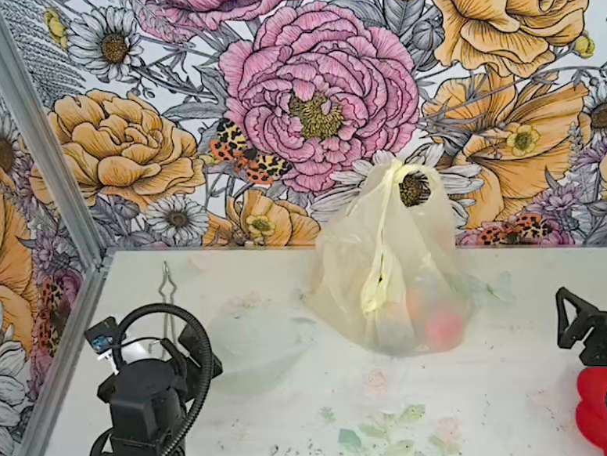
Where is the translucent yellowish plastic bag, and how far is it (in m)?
(389, 273), 0.931 m
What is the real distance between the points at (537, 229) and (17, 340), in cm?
101.4
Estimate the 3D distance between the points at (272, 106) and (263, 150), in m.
0.092
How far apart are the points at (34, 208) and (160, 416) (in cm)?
65.3
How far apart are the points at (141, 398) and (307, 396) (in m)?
0.468
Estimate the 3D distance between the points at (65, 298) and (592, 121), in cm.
105.0
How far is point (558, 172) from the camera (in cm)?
114.1
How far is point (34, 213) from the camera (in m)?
1.060
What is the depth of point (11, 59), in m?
0.934
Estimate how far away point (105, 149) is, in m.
1.092
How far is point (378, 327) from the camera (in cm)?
100.7
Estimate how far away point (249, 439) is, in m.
0.969
